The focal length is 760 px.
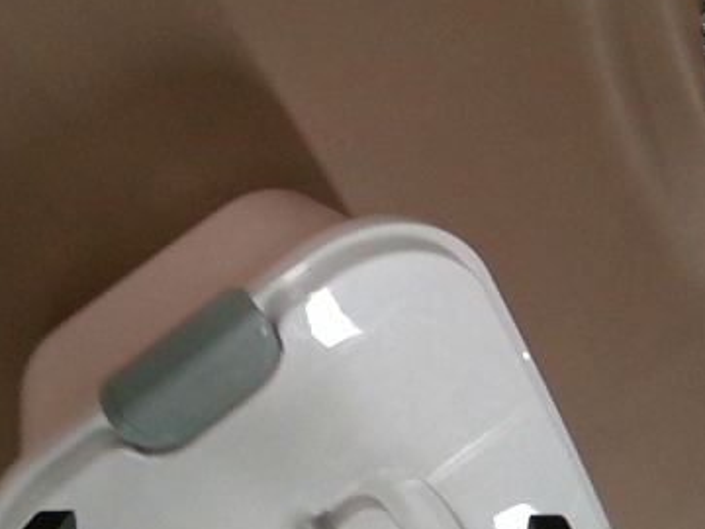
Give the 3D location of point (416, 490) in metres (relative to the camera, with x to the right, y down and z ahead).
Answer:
(0.029, 0.104, 0.348)

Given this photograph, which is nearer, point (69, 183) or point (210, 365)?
point (210, 365)

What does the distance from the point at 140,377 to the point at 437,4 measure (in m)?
0.274

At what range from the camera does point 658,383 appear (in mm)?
655

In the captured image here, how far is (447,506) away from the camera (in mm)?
362

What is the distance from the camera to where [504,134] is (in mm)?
481

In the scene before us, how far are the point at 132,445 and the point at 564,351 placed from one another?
0.394m

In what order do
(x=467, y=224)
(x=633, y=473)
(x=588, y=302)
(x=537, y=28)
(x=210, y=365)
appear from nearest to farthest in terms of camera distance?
(x=210, y=365), (x=537, y=28), (x=467, y=224), (x=588, y=302), (x=633, y=473)

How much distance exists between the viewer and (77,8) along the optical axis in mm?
348

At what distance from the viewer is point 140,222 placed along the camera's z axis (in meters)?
0.399

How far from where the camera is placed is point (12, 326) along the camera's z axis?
0.389 m

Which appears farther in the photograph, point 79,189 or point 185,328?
point 79,189

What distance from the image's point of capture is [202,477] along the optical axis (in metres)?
0.292

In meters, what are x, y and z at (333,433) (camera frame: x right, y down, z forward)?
(-0.008, 0.070, 0.313)

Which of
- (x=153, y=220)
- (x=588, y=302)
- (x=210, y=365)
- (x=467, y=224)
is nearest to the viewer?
(x=210, y=365)

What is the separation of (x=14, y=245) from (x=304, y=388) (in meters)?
0.177

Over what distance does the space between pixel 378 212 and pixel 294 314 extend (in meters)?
0.191

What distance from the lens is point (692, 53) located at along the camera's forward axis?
0.526m

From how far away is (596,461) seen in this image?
0.656m

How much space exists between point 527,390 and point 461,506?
0.217 feet

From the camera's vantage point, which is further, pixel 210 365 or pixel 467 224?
pixel 467 224

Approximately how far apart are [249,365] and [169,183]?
0.155 metres

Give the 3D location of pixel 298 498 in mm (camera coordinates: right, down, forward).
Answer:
(-23, 98, 318)
